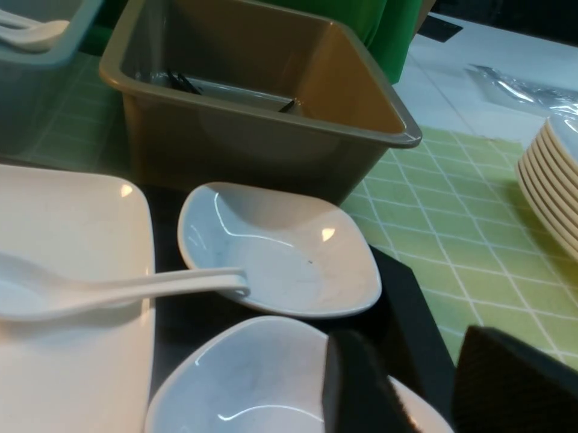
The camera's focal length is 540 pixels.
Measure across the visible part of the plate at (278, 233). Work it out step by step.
Actual size ≈ 12.4 cm
Edges: (178, 235), (377, 269)
Apparent size = √((377 − 178)² + (269 − 235)²) = 202 px
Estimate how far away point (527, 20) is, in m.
1.50
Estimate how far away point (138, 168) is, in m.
0.43
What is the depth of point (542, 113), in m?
0.81
